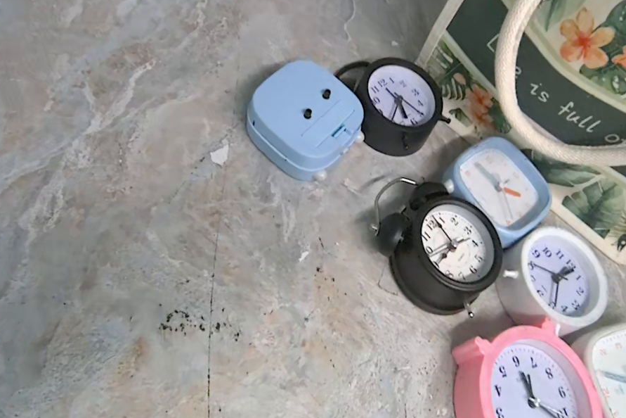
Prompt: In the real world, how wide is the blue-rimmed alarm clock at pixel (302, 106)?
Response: 9.3 cm

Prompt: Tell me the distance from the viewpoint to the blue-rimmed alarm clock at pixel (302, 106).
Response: 42.0 cm

